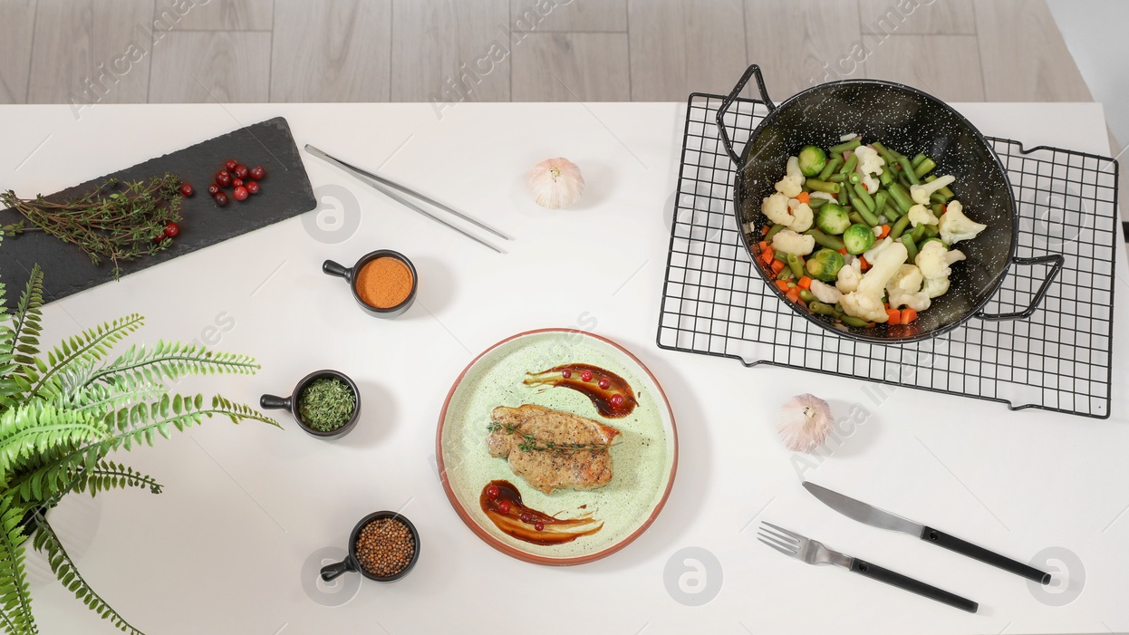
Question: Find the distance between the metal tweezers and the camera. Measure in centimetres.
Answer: 115.2 centimeters

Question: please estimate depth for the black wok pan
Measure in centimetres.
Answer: 111.3 centimeters

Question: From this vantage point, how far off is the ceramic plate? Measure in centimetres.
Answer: 108.1 centimeters

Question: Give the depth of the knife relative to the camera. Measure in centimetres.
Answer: 107.2 centimeters

